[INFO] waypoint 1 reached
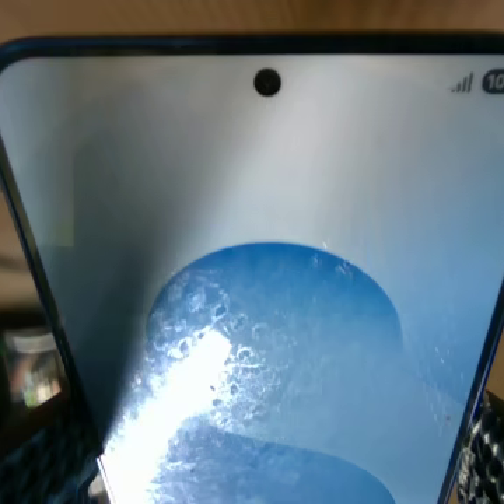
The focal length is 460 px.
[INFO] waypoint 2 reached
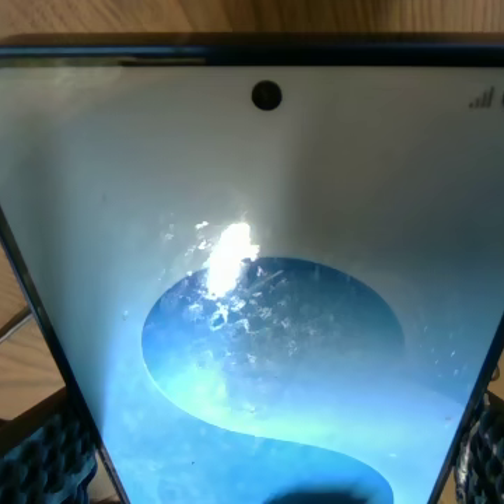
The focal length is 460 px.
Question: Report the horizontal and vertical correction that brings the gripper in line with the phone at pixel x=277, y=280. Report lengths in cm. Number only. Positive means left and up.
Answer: (-0.1, +3.8)

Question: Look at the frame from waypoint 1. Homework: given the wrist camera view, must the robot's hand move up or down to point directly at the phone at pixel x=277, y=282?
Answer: up

